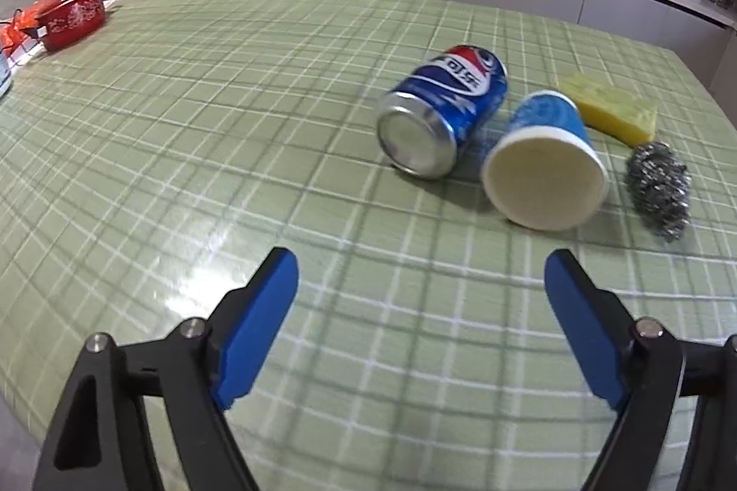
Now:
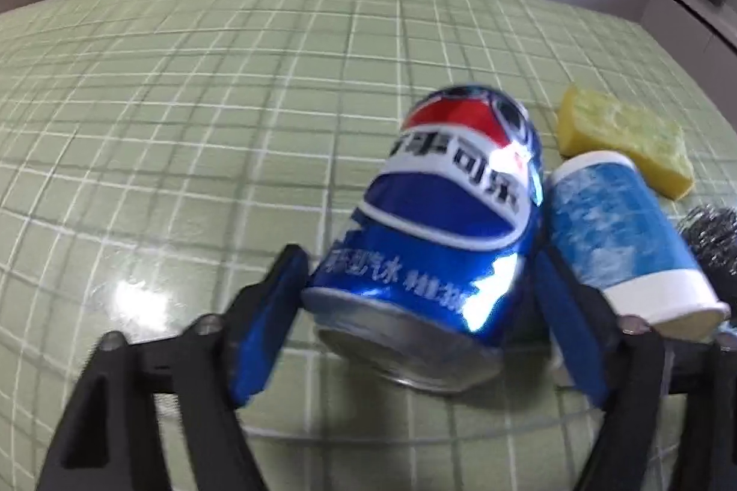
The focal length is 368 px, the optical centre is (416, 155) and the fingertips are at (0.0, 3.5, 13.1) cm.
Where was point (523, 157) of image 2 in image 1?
[487, 72]
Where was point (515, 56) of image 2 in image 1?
[544, 59]
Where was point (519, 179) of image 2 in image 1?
[482, 79]
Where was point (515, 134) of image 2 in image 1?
[483, 62]
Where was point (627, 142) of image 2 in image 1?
[600, 105]
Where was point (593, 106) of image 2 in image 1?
[581, 83]
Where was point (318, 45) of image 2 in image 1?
[411, 41]
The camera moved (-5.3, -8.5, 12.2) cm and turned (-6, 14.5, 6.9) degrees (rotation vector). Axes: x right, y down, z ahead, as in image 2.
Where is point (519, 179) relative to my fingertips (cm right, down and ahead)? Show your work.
Match in image 1: (482, 79)
Lens distortion: small
With the camera's turn undone = (482, 79) rotated by (6, -14.5, -6.9) degrees = (377, 37)
Disparity in x = 377 - 519 = -142 px
Pixels from centre = 377 - 416 = -39 px
Depth = (focal length × move right - pixels from centre × move ahead) / disparity = (368 × (-5.3) - (-39) × 12.2) / (-142) = (-1950.4 - (-475.8)) / (-142) = -1474.6 / (-142) = 10.4 cm
Right of the camera = (x - centre x) × depth / focal length = (519 - 416) × 10.4 / 368 = 2.9 cm
Down from the camera = (y - centre y) × depth / focal length = (179 - 155) × 10.4 / 368 = 0.7 cm
From the fingertips = (right, down, depth) - fingertips = (2.9, 0.7, 10.4) - (0.0, 3.5, 13.1) = (2.9, -2.8, -2.7) cm
Between the fingers? no
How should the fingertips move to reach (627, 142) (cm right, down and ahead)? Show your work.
Match in image 1: (600, 105)
Lens distortion: large, but it has little effect on this depth
With the camera's turn undone = (600, 105) rotated by (6, -14.5, -6.9) degrees = (489, 56)
Disparity in x = 489 - 627 = -138 px
Pixels from centre = 489 - 416 = 73 px
Depth = (focal length × move right - pixels from centre × move ahead) / disparity = (368 × (-5.3) - 73 × 12.2) / (-138) = (-1950.4 - 890.6) / (-138) = -2841 / (-138) = 20.6 cm
Right of the camera ≈ 13.4 cm
Down from the camera ≈ -0.9 cm
From the fingertips = (right, down, depth) - fingertips = (13.4, -0.9, 20.6) - (0.0, 3.5, 13.1) = (13.4, -4.4, 7.5) cm
Between the fingers? no
